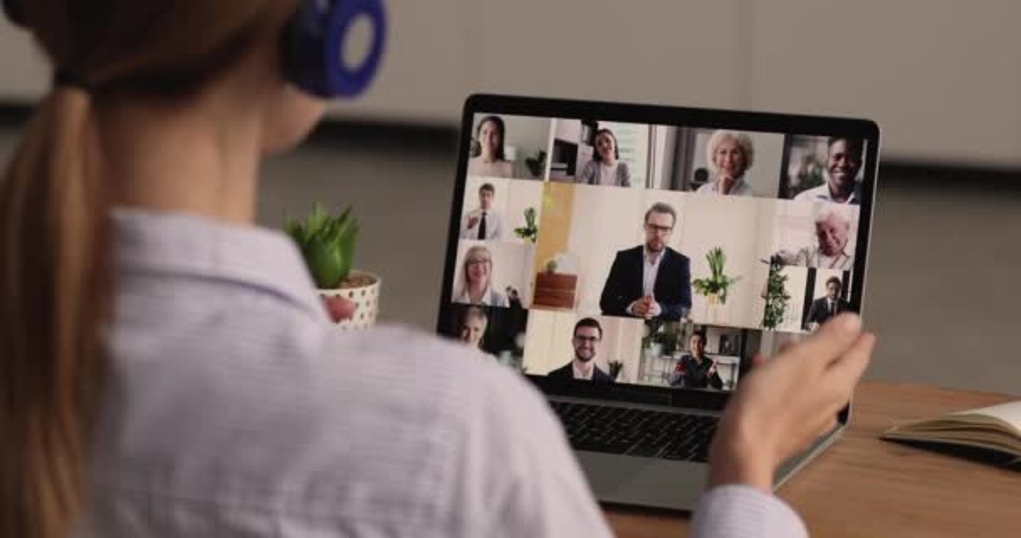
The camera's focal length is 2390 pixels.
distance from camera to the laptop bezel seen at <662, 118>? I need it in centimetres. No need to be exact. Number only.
178
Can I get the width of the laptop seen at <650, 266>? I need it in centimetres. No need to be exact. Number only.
30
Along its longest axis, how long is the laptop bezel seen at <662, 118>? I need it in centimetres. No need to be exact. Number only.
31
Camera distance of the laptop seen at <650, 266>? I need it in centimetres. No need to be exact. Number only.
175
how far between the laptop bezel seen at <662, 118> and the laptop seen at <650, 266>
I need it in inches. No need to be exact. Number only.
5
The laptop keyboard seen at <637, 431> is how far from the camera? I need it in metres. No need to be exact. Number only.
1.68
